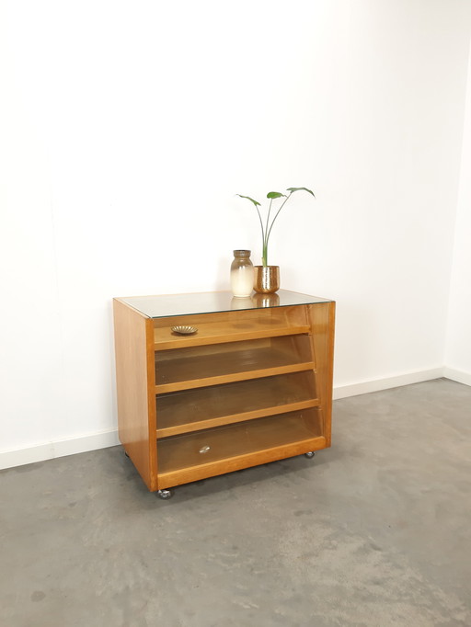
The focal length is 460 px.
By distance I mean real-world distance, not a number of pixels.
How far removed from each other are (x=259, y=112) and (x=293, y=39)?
50 centimetres

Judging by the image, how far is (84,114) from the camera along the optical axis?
2.29 metres

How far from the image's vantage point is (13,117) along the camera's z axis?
2150mm

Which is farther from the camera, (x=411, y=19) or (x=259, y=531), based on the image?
(x=411, y=19)

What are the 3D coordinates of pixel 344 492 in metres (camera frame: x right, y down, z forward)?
(0.51, 0.83, 2.14)

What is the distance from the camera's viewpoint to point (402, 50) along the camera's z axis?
3.17m

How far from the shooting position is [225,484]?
2201 mm

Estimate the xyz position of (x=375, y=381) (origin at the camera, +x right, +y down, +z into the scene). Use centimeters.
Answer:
(106, 52, 347)

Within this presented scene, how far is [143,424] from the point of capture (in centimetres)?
204

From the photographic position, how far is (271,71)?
2.73 m

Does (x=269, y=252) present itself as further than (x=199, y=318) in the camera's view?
Yes

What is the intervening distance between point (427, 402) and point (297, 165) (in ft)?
6.17

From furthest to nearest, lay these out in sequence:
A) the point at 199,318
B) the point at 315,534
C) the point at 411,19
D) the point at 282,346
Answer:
the point at 411,19
the point at 282,346
the point at 199,318
the point at 315,534

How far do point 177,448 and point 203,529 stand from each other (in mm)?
447

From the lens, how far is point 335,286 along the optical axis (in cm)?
321

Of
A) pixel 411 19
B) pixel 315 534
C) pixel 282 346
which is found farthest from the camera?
pixel 411 19

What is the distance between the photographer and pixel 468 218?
3.62 meters

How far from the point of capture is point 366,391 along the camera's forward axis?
11.3ft

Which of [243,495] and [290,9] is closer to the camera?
[243,495]

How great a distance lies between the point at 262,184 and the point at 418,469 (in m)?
1.82

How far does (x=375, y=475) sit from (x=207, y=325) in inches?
44.2

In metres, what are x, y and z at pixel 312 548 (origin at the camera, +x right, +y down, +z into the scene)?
(0.29, 0.90, 1.77)

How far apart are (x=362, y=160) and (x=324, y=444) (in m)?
1.94
